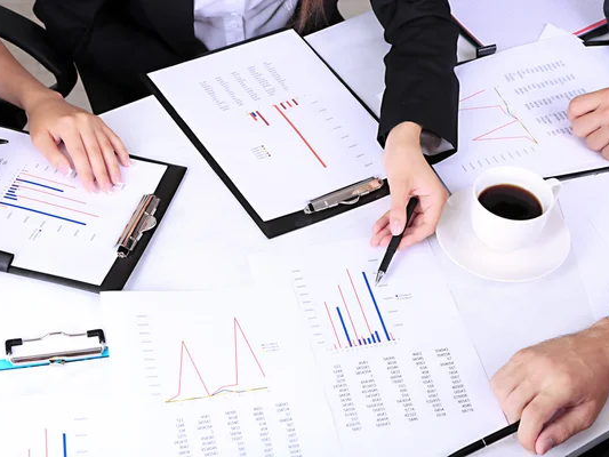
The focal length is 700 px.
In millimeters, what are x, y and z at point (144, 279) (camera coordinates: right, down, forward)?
(-221, 70, 974)

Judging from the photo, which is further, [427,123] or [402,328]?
[427,123]

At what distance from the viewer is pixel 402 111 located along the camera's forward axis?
1.12 meters

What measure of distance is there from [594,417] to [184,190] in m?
0.66

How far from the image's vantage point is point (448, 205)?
1.05 metres

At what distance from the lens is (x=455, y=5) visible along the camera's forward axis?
1397mm

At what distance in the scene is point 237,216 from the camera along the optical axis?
1053 mm

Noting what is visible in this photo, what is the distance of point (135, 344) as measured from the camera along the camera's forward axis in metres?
0.89

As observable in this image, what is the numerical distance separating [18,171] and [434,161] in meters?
0.65

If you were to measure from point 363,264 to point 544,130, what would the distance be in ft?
1.41

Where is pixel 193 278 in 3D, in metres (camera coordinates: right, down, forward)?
(-0.15, 0.07, 0.98)

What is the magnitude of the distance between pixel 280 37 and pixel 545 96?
50 centimetres

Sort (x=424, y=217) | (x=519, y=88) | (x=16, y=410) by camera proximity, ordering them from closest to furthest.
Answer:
1. (x=16, y=410)
2. (x=424, y=217)
3. (x=519, y=88)

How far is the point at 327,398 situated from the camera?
2.83 ft

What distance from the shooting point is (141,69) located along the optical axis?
1.47 m

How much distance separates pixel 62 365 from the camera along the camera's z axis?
2.88 ft

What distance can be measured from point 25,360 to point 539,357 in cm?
64

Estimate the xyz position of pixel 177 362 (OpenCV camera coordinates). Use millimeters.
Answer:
(-158, 167, 876)

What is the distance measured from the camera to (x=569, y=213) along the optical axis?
3.49ft

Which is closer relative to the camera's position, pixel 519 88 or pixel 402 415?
pixel 402 415

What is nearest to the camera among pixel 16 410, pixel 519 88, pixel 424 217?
pixel 16 410

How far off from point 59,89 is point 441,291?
2.96ft
